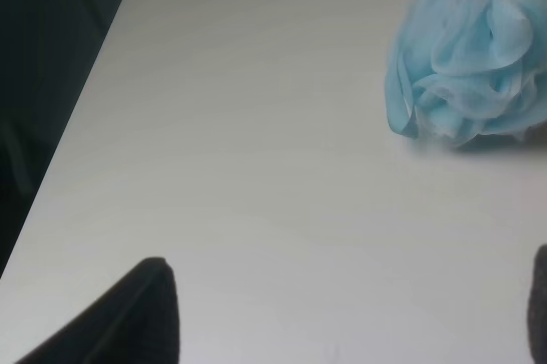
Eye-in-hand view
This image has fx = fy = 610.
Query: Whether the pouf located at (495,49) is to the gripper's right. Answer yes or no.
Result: Yes.
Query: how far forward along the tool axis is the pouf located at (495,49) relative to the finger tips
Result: Looks like 10.8 in.
